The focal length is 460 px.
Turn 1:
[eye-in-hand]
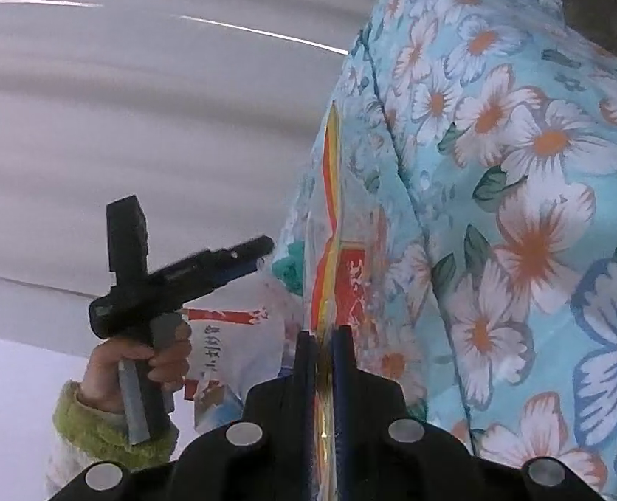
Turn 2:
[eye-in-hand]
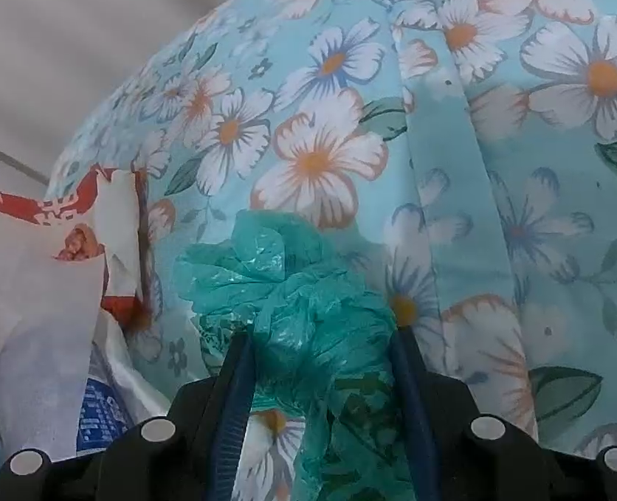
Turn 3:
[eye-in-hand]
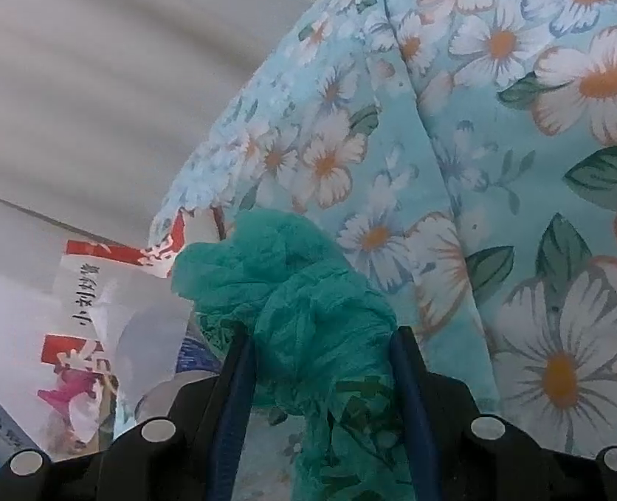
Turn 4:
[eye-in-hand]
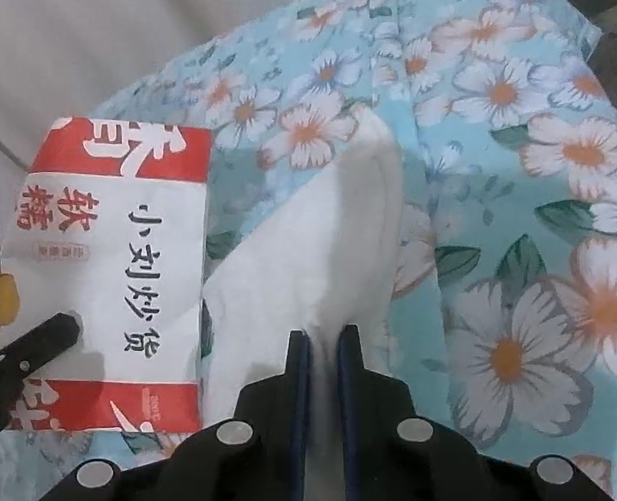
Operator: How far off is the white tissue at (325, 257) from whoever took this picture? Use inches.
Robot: 6.2
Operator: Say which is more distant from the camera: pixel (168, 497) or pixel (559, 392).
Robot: pixel (559, 392)
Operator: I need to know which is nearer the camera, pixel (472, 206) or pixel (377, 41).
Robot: pixel (472, 206)
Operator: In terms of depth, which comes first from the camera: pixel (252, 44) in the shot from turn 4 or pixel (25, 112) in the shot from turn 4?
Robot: pixel (252, 44) in the shot from turn 4
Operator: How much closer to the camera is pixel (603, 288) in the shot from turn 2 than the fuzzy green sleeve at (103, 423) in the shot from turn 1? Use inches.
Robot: 10.0
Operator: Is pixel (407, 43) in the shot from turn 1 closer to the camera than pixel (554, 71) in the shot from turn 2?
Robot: No.
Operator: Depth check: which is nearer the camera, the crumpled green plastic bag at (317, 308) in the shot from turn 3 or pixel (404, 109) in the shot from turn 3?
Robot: crumpled green plastic bag at (317, 308) in the shot from turn 3
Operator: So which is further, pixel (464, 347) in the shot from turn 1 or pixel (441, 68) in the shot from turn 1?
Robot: pixel (441, 68) in the shot from turn 1
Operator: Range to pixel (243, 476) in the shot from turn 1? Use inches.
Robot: 2.9
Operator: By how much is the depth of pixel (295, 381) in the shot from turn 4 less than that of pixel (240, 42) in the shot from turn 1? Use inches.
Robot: 39.5
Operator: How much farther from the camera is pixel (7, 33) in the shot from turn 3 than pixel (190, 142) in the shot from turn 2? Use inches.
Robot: 24.8
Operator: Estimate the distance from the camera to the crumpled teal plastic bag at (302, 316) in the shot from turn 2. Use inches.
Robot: 4.6
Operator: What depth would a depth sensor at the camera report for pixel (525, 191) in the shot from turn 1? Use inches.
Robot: 7.7
